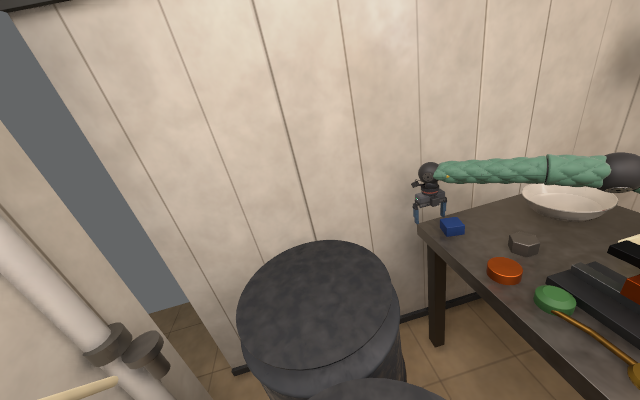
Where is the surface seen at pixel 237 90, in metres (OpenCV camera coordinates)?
(-0.298, -0.396, 0.873)

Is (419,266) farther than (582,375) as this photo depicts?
Yes

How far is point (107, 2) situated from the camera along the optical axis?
0.721 meters

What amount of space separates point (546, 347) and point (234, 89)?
3.856 ft

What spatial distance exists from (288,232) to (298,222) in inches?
2.75

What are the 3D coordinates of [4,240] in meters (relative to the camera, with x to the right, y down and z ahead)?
(-0.681, 0.087, 0.521)

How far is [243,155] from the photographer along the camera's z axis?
96.8 centimetres

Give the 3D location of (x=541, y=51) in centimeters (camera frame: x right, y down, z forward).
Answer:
(92.7, -62.2, 101.1)

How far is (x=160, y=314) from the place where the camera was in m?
2.056

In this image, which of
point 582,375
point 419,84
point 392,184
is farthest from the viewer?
point 392,184

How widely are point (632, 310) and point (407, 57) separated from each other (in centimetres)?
97.2

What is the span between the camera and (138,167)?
918mm

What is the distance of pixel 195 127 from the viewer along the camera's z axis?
2.945ft

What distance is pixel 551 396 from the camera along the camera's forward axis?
3.568 ft

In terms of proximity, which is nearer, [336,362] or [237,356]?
[336,362]

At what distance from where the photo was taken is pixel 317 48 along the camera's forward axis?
2.836ft

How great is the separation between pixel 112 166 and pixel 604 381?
1.502 meters

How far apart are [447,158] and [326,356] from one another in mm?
982

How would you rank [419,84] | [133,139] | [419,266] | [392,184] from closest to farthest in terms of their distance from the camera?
[133,139] < [419,84] < [392,184] < [419,266]

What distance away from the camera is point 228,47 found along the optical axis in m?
0.817

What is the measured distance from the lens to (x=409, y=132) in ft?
3.453

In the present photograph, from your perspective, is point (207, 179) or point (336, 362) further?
point (207, 179)

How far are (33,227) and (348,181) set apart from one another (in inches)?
39.19
